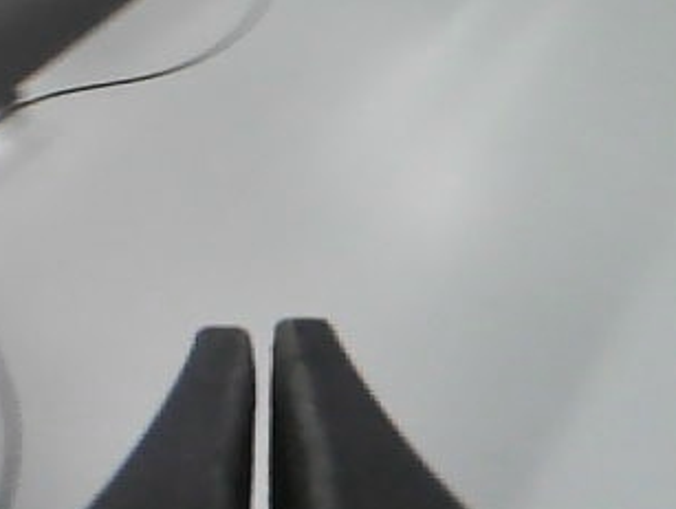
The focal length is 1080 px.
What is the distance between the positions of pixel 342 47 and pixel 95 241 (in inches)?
21.64

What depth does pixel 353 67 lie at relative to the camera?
1.701 meters

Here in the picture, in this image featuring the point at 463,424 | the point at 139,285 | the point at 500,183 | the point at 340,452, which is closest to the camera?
the point at 340,452

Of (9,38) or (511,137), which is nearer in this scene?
(9,38)

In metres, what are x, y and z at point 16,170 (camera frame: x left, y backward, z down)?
(0.452, -1.505, -0.116)

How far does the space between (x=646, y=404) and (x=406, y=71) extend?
2.143 feet

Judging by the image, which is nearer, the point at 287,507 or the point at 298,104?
the point at 287,507

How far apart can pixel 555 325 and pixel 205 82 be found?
2.166 feet

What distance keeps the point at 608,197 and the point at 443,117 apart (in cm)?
26.6

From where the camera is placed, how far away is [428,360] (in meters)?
1.324

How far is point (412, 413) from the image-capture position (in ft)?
4.176

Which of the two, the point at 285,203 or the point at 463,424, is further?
the point at 285,203

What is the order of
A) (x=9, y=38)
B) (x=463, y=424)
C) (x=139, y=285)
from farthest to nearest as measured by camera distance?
(x=139, y=285) > (x=463, y=424) > (x=9, y=38)

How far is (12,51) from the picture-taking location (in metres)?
0.545

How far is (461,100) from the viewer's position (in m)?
1.666

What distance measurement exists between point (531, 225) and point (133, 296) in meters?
0.538

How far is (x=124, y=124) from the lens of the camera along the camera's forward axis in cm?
159.4

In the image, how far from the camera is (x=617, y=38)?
5.859 feet

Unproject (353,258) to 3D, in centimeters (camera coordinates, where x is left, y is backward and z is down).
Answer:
(-2.0, -142.9, 0.6)

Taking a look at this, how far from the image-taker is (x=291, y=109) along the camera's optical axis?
163.2 centimetres

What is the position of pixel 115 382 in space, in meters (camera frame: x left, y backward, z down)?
(0.281, -1.387, 0.161)

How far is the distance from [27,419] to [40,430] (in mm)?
25

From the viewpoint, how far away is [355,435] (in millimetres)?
100
